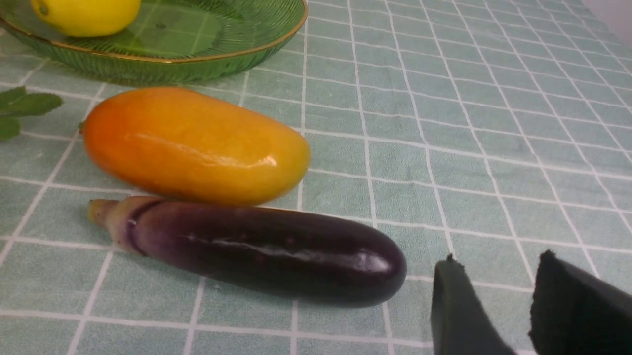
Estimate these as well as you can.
Measure the width of the eggplant located at [256, 251] from the image.
Options: 1.7 cm | 3.9 cm | 2.6 cm
Answer:
3.9 cm
What's the distance to the eggplant located at [256, 251] from the camera position?
Options: 19.8 cm | 33.6 cm | 11.6 cm
Answer:
19.8 cm
How long is the eggplant located at [256, 251]?
Options: 22.0 cm | 13.4 cm
Answer:
13.4 cm
